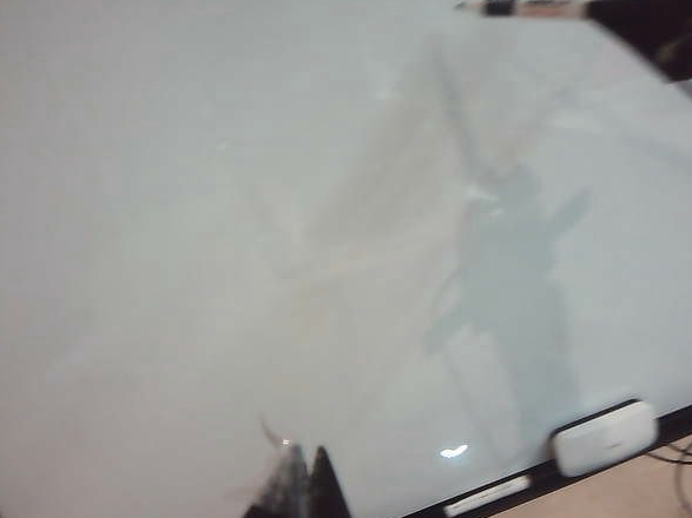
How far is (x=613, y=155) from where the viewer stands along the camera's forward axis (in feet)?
1.84

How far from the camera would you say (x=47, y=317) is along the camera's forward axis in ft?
1.70

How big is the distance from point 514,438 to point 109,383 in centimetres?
47.0

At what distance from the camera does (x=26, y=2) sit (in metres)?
0.43

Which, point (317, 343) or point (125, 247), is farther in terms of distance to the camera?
point (317, 343)

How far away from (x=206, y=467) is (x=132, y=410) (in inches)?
4.19

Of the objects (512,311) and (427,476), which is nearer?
(512,311)

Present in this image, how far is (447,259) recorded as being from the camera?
22.36 inches

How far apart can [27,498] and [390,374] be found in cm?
40.4

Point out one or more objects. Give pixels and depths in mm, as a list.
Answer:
- whiteboard [208, 204]: 508 mm
- box [606, 438]: 648 mm

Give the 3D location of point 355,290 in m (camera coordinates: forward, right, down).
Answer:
(0.561, 0.010, 0.033)

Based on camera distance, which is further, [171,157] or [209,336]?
[209,336]

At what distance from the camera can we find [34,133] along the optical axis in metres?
0.47

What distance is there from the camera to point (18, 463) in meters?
0.56

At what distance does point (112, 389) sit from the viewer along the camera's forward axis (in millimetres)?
551

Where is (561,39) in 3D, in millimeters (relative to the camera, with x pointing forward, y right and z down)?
(512, 208, -212)

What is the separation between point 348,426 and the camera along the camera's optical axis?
61.3 centimetres

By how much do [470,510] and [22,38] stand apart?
26.68 inches
